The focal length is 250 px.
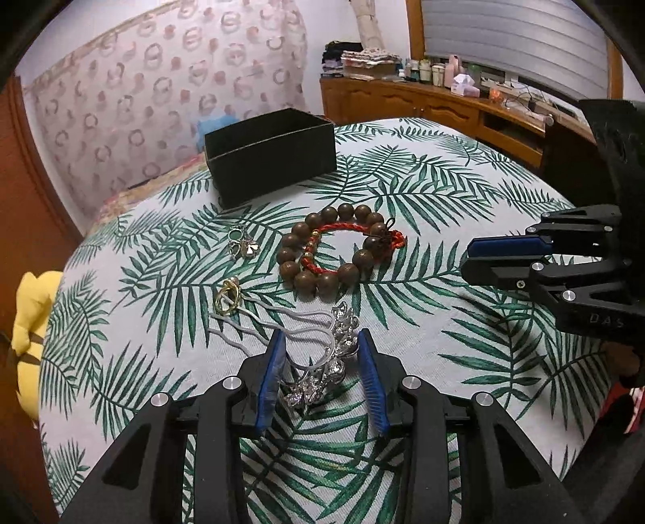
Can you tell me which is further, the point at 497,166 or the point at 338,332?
the point at 497,166

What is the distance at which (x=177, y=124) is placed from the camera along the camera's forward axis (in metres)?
1.447

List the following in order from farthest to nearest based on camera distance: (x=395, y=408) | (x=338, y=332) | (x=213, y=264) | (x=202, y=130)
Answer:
(x=202, y=130) → (x=213, y=264) → (x=338, y=332) → (x=395, y=408)

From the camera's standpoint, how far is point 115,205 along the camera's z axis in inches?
36.82

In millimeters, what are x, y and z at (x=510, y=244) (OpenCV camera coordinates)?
(119, -19, 124)

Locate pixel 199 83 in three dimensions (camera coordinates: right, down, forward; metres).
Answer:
(-0.955, -1.488, 1.320)

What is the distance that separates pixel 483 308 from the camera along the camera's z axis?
135mm

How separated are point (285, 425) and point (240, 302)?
0.084 metres

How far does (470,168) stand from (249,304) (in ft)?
0.966

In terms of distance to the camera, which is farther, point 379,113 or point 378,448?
point 379,113

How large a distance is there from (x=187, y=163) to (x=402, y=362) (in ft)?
4.863

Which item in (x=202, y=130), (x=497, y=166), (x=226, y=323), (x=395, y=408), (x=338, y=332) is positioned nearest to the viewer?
(x=395, y=408)

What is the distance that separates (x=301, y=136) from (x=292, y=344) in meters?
0.187

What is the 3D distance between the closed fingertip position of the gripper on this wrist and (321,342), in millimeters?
5

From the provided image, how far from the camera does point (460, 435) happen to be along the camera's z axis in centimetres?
6.3

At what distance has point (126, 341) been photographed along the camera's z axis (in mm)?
142

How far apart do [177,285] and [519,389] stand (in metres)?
0.247

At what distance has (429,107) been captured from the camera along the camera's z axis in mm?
1066

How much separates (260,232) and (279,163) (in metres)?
0.076

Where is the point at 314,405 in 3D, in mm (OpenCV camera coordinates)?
(-4, 66, 112)

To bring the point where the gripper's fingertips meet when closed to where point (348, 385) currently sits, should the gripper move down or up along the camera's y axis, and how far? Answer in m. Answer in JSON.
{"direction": "down", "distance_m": 0.022}

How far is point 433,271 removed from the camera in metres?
0.159

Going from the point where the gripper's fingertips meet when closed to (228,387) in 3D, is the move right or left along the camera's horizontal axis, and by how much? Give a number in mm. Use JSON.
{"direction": "left", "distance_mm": 31}

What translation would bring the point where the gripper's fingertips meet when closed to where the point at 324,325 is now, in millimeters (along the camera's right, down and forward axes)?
(1, -6, 11)

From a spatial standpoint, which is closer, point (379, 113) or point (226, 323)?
point (226, 323)

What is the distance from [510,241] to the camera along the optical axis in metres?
0.124

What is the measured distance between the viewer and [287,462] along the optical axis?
0.094 m
